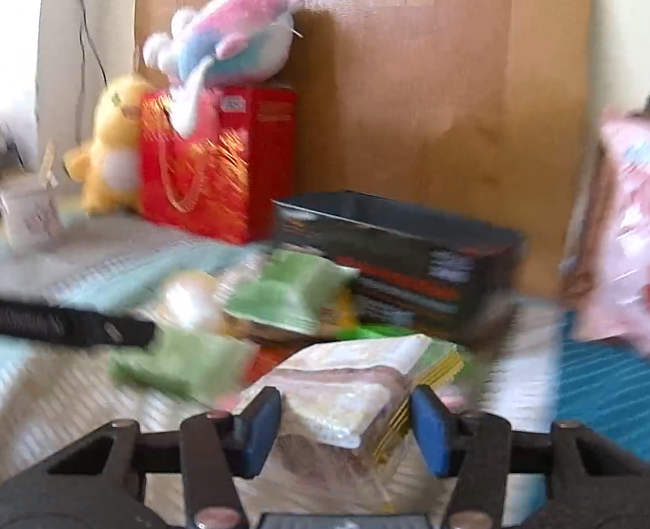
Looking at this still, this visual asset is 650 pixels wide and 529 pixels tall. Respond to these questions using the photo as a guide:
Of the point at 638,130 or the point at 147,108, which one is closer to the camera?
the point at 638,130

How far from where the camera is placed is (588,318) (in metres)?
0.335

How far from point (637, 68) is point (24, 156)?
105.3cm

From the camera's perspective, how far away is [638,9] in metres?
0.308

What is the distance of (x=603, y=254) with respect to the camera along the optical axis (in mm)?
339

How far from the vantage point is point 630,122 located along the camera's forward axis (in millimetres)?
333

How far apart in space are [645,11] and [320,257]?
440 millimetres

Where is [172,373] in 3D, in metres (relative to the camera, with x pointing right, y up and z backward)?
(-0.092, -0.064, -0.242)

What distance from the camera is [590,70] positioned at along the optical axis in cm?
36.0

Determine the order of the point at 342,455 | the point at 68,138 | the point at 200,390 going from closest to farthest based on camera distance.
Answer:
the point at 342,455, the point at 200,390, the point at 68,138

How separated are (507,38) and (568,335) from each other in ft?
1.015

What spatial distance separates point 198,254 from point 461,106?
33.3 cm

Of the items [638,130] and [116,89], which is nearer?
[638,130]

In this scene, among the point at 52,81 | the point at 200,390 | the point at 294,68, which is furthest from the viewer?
the point at 52,81

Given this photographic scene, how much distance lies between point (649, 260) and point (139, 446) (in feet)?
1.260

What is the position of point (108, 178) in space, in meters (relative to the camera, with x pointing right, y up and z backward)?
(-0.330, 0.135, -0.589)

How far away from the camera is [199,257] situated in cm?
45.9

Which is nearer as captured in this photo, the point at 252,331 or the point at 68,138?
the point at 252,331

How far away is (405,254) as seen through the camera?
31.3 centimetres

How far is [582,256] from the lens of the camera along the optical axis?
1.366 feet

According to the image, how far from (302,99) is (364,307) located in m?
0.329

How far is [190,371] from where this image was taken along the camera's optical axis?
24.4 centimetres

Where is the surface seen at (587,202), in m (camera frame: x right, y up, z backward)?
(0.284, 0.072, -0.403)
